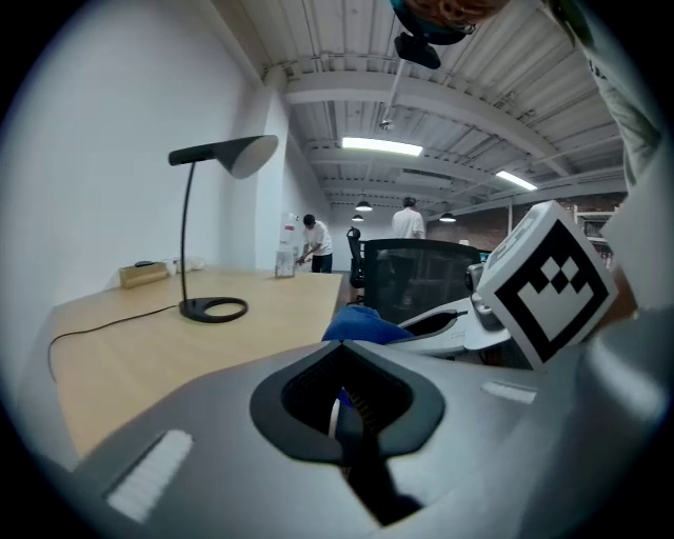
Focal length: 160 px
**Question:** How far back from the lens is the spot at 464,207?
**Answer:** 436.6 centimeters

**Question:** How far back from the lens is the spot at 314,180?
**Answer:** 396.2 centimeters

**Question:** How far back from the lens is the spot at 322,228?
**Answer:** 228.8 centimeters

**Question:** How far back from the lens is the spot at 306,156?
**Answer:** 297.4 centimeters

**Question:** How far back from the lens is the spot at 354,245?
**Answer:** 217.2 centimeters

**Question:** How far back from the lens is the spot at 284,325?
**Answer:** 35.5 centimeters

